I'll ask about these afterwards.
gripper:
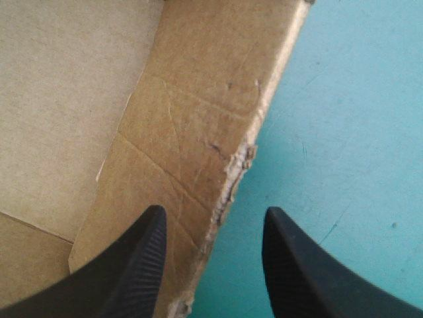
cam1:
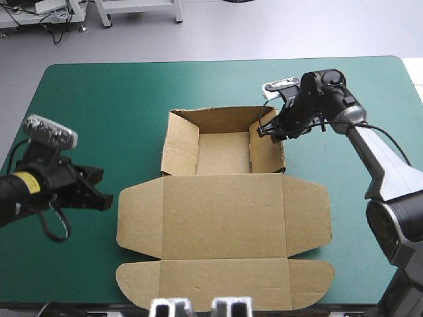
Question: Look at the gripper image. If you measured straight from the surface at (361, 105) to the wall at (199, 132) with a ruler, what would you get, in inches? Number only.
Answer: 5.1

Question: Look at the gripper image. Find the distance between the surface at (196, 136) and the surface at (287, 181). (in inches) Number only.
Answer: 4.3

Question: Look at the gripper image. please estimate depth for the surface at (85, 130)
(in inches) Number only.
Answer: 8.9

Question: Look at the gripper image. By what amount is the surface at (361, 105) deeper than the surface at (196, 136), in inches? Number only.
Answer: 3.1

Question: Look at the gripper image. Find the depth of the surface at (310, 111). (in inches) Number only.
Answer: 8.5

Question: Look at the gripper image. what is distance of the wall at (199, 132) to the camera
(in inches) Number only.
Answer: 5.3

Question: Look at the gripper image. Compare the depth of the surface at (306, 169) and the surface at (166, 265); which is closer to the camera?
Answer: surface at (166, 265)

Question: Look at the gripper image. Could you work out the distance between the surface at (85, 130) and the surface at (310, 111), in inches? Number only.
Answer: 6.0

